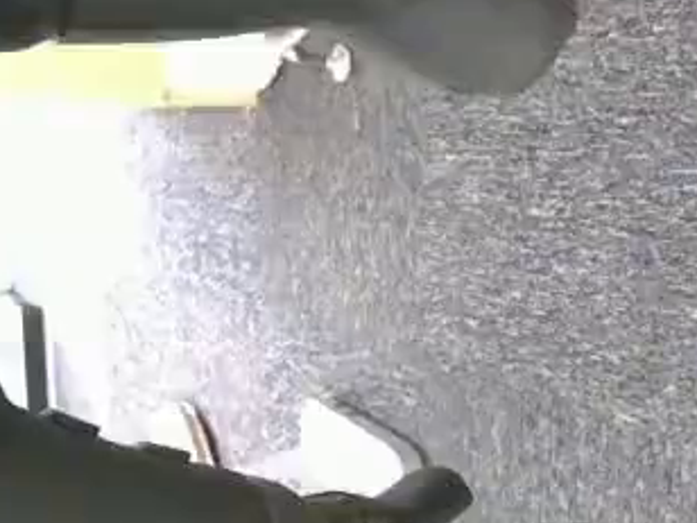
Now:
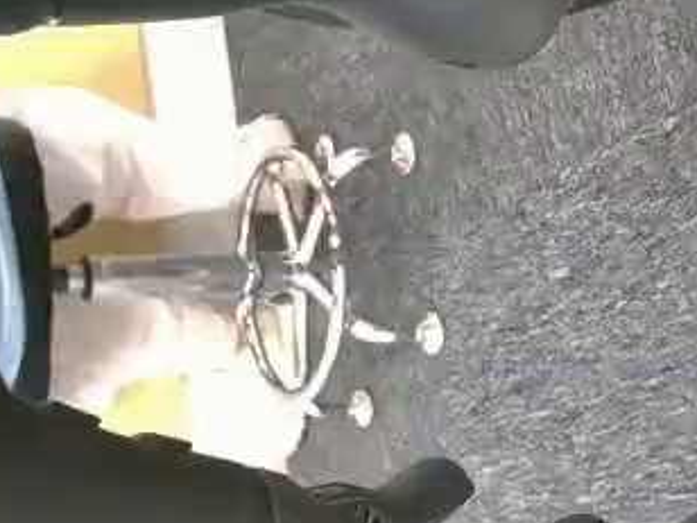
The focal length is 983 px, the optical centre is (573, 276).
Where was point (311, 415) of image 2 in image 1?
[289, 58]
